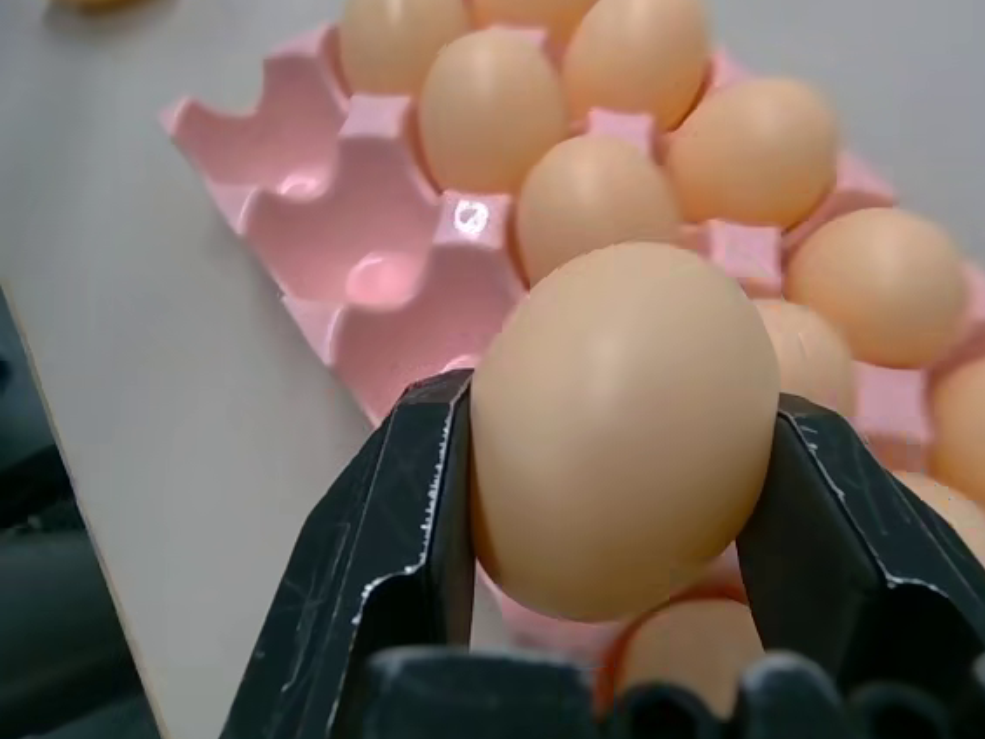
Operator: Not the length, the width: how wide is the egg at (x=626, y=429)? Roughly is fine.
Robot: 0.03 m.
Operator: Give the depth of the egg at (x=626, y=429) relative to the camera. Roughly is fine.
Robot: 0.07 m.
